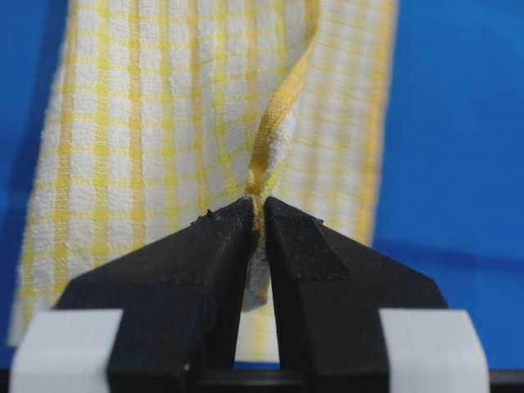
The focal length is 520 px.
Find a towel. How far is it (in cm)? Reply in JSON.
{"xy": [190, 106], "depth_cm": 22.1}
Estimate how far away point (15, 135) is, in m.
0.212
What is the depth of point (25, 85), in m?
0.219
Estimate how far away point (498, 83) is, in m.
0.279
